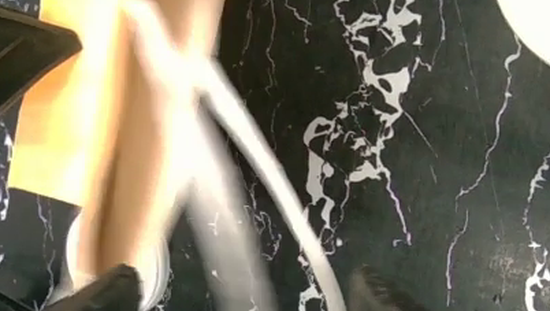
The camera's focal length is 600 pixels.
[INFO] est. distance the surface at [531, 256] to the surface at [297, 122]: 0.15 meters.
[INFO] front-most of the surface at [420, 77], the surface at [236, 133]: The surface at [420, 77].
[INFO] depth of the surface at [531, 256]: 0.30 meters.
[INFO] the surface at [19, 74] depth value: 0.33 meters.
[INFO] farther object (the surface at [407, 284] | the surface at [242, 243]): The surface at [242, 243].
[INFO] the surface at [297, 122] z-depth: 0.36 meters.
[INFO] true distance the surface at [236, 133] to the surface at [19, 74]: 0.13 meters.
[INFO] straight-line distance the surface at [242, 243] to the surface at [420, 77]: 0.16 meters.
